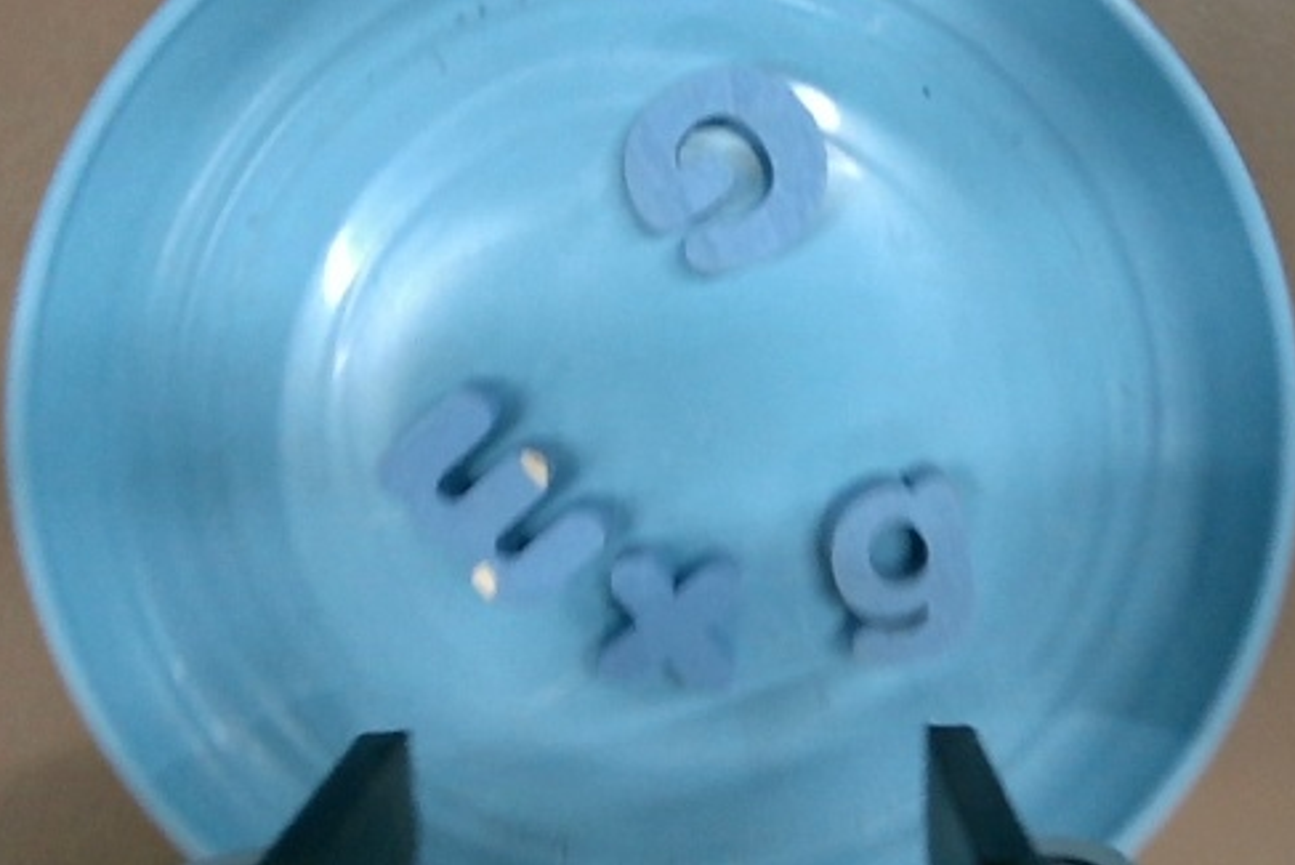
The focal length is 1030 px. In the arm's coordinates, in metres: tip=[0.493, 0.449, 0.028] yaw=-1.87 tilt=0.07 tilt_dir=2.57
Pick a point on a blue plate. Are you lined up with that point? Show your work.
Blue plate: pixel (198, 275)
Where the gripper would land: (676, 687)
Error right in the image ≈ -0.075 m
Error up in the image ≈ 0.077 m
Image right, in the arm's axes = (cos(yaw), sin(yaw)) = (cos(-1.87), sin(-1.87)) = (-0.295, -0.956)
Image up, in the arm's axes = (-sin(yaw), cos(yaw)) = (0.956, -0.295)
Move = error right * image right + error up * image up = -0.075 * (-0.295, -0.956) + 0.077 * (0.956, -0.295) = (0.096, 0.049) m
Goal = tip + move = (0.493, 0.449) + (0.096, 0.049) = (0.589, 0.498) m
Distance to move = sqrt(0.096^2 + 0.049^2) = 0.108 m
Lined up (within 0.02 m)? 0.108 >= 0.02, so no
